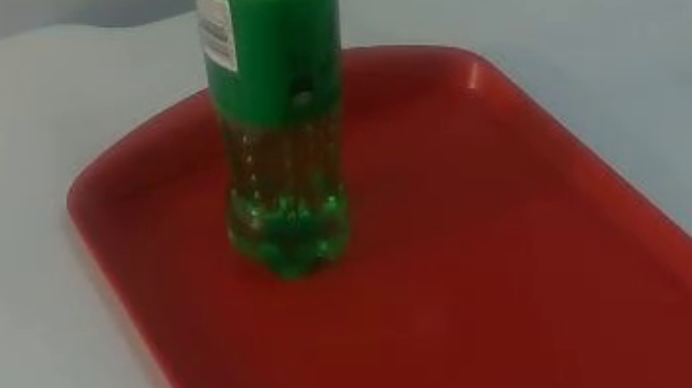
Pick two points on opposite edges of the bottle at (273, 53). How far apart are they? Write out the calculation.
Physical size ≈ 5.6 cm
Opposite edges: (207, 57), (340, 51)
Size in pixels = sqrt((340 - 207)^2 + (57 - 51)^2) = 133 px
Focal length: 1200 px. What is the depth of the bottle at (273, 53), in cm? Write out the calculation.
Depth = focal length * physical size / size in pixels = 1200 * 5.6 / 133 = 50.5 cm
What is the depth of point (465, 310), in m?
0.575
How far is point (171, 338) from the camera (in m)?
0.564
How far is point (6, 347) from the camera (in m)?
0.566
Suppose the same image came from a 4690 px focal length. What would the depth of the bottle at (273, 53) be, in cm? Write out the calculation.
Depth = focal length * physical size / size in pixels = 4690 * 5.6 / 133 = 197.5 cm
